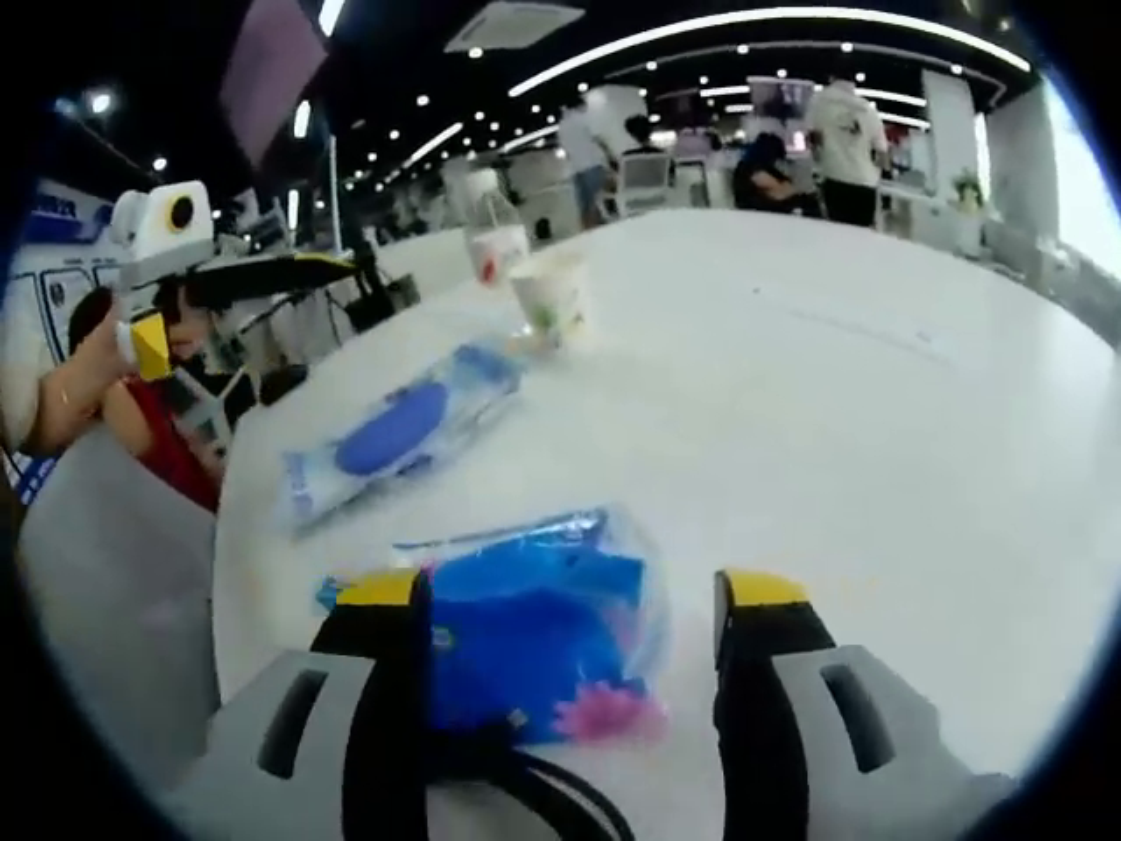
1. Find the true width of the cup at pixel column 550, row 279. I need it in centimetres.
5.4
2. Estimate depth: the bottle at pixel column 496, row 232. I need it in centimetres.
31.0
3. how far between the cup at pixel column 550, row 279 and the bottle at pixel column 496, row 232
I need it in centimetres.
9.3
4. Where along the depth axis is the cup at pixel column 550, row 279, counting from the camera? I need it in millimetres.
270
